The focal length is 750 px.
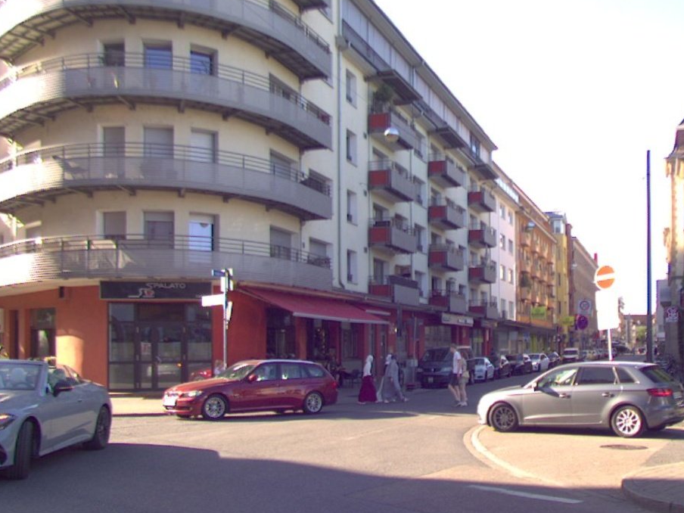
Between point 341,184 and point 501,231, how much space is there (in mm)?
36809

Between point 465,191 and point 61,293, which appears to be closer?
point 61,293

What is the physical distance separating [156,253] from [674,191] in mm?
55738

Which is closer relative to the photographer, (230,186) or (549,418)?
(549,418)

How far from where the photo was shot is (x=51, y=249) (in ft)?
84.6

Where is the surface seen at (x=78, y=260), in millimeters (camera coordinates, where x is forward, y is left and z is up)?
(25277, 8214, -186)

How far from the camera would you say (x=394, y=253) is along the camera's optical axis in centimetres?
4085

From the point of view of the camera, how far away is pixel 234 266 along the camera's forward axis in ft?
84.8

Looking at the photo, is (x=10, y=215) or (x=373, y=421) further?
(x=10, y=215)

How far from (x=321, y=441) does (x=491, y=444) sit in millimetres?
2890

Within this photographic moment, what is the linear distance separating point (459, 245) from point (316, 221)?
2399 cm

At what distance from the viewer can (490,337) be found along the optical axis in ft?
205

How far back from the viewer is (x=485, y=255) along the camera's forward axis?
2437 inches

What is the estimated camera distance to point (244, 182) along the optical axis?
86.5 feet

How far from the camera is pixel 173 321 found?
87.6 ft

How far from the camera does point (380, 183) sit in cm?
3835

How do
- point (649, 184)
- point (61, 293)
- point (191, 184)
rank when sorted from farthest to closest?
1. point (649, 184)
2. point (61, 293)
3. point (191, 184)

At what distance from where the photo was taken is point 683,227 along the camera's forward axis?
6259 cm

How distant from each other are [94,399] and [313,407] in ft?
27.4

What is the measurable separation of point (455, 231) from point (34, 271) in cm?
3338

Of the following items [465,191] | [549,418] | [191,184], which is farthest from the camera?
[465,191]

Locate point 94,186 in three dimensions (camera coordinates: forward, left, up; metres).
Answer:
(26.31, 7.96, 2.15)

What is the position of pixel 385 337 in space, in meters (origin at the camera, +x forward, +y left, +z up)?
(40.35, -2.38, -4.20)
